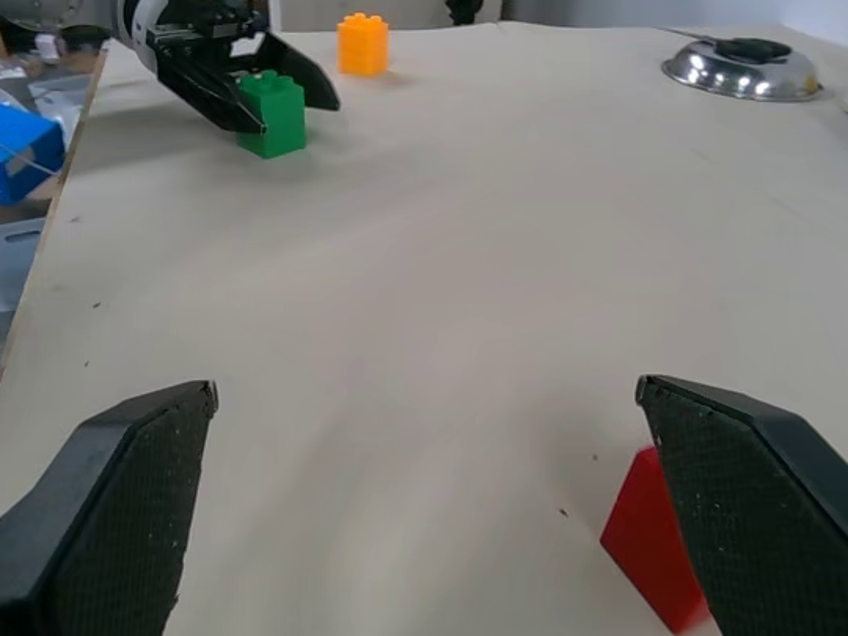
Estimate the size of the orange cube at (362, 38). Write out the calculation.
Physical size ≈ 5.4 cm
Edges: (362, 13), (362, 74)
Size in pixels = 74 − 13 = 61 px
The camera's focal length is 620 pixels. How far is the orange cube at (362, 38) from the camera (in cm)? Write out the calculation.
Distance = focal length × physical size ÷ size in pixels = 620 × 5.4 ÷ 61 = 54.9 cm
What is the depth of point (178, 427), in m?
0.09
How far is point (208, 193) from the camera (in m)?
0.37
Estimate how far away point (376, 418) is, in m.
0.22
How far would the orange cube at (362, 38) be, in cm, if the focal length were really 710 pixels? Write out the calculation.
Distance = focal length × physical size ÷ size in pixels = 710 × 5.4 ÷ 61 = 62.9 cm
